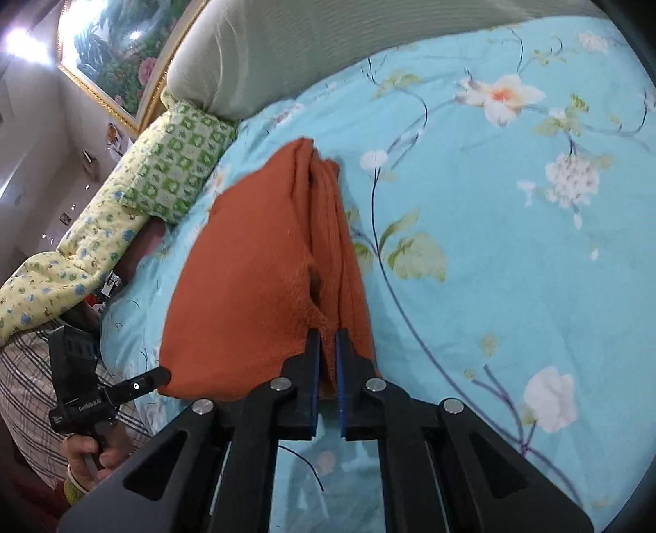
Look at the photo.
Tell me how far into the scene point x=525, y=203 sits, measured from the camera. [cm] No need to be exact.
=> It's about 12 centimetres away.
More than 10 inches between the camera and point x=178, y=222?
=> Yes.
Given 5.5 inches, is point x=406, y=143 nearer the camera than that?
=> No.
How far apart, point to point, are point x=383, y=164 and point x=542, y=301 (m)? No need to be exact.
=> approx 0.17 metres
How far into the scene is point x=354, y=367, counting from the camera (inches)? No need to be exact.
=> 4 inches, roughly.
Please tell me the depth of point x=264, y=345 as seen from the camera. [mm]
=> Maybe 143 millimetres.
